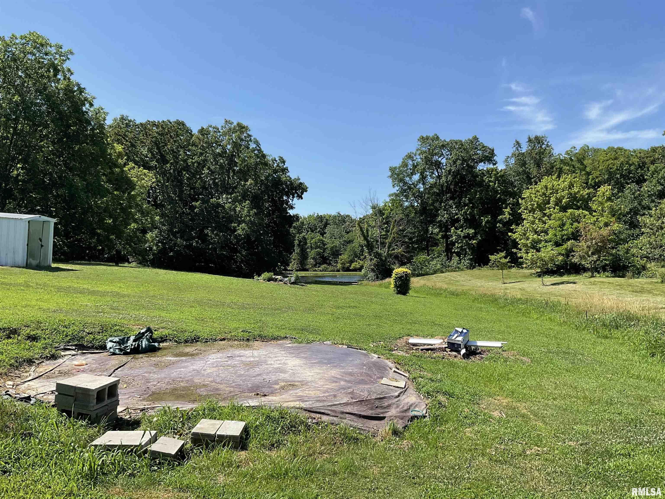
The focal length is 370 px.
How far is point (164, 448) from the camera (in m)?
3.504
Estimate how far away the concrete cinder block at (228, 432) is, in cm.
378.3
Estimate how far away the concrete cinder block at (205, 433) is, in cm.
381.4
